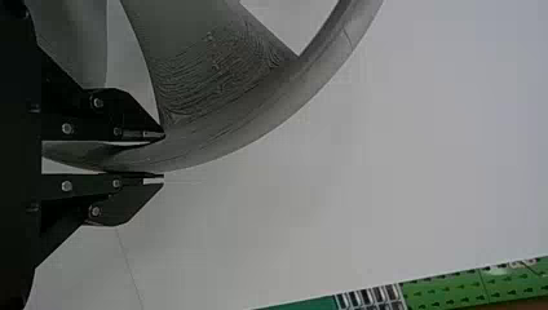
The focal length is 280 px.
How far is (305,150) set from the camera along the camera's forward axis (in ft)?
0.803

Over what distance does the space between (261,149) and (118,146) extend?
0.467ft

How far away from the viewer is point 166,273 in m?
0.295

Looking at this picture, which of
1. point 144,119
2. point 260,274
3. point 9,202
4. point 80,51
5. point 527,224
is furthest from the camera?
point 260,274

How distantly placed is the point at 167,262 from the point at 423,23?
32.3cm

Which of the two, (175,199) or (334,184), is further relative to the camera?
(175,199)

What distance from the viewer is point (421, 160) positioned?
0.221 meters

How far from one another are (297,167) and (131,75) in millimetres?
195

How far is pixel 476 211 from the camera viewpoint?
214 millimetres

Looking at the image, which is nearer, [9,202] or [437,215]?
[9,202]

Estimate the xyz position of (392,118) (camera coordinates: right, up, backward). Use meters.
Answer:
(0.094, 0.032, -0.224)

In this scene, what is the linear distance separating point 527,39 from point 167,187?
0.324 metres

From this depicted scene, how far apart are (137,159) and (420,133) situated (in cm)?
20.2

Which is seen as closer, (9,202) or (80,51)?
(9,202)

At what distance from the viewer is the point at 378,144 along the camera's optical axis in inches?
9.01

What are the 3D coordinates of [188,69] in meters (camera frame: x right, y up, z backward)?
(-0.045, 0.046, -0.143)

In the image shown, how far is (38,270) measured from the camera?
1.132 feet

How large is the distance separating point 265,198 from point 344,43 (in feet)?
0.600

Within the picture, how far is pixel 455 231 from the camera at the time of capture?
21.9cm

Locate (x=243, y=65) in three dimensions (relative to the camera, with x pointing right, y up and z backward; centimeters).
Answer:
(-1.5, 4.5, -13.5)

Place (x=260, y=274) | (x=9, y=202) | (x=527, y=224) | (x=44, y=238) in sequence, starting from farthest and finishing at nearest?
1. (x=260, y=274)
2. (x=527, y=224)
3. (x=44, y=238)
4. (x=9, y=202)

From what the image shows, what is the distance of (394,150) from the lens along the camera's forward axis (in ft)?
0.741

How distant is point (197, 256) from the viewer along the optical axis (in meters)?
0.284
